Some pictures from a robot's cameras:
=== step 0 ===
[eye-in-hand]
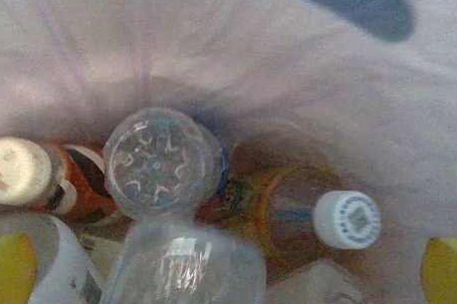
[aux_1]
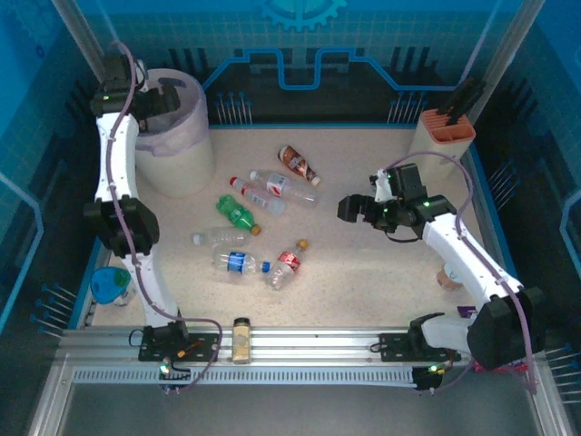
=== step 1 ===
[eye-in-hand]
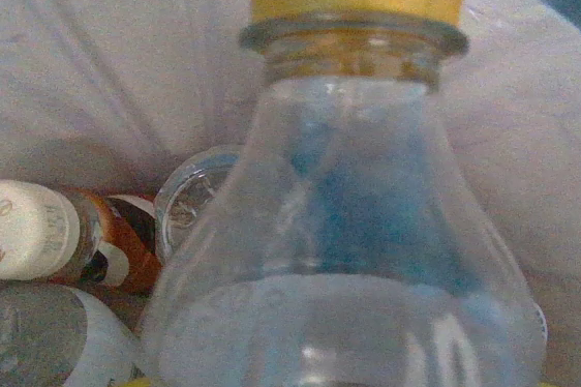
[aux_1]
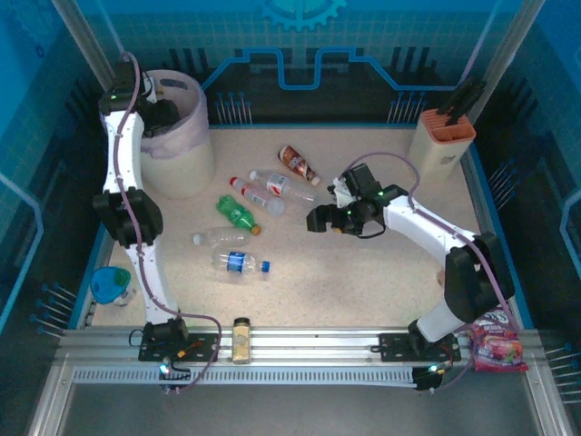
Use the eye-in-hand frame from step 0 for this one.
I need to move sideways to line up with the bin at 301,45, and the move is 3.7 cm right.
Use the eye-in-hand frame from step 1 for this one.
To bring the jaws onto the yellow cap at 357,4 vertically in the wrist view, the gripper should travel 7.7 cm up.
